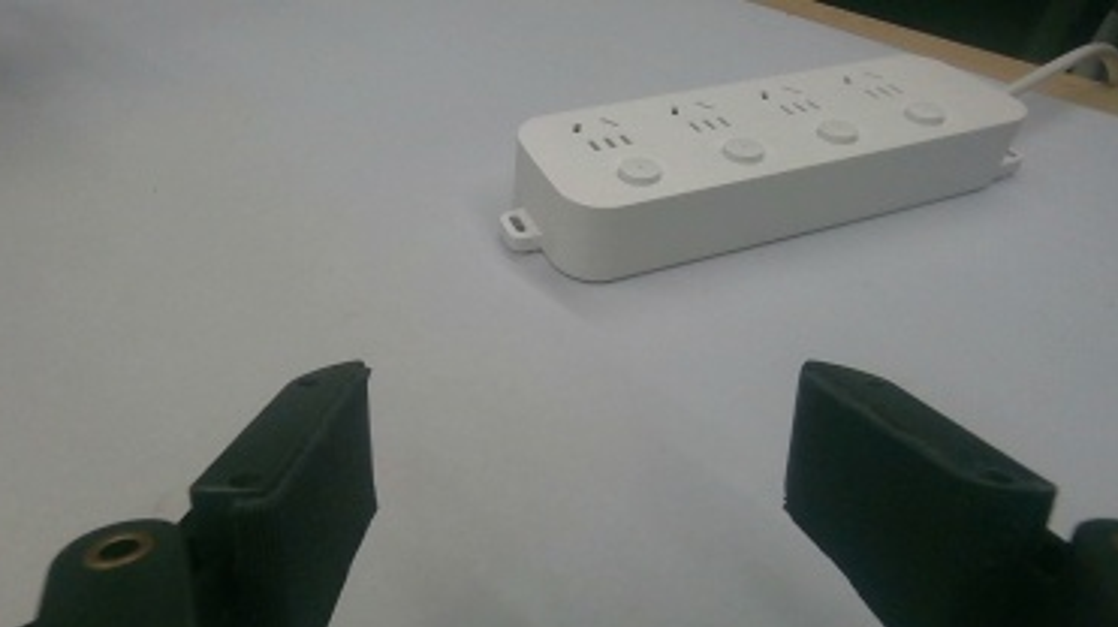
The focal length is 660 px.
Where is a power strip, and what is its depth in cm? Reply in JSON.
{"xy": [667, 179], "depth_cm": 22.1}
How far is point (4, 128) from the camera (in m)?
0.306
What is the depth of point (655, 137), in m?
0.240
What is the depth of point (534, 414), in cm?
19.0
